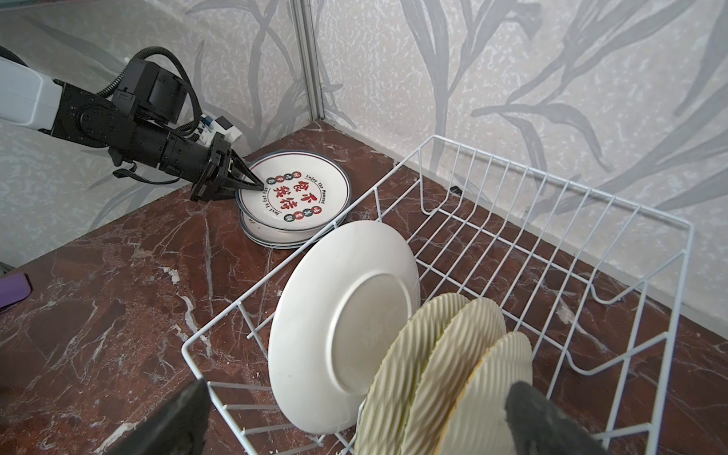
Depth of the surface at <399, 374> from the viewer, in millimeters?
211
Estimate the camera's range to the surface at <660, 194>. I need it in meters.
0.395
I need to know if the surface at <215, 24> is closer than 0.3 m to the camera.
nope
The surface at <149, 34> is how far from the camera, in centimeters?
53.9
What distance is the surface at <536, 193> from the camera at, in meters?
0.510
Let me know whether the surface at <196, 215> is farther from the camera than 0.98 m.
nope
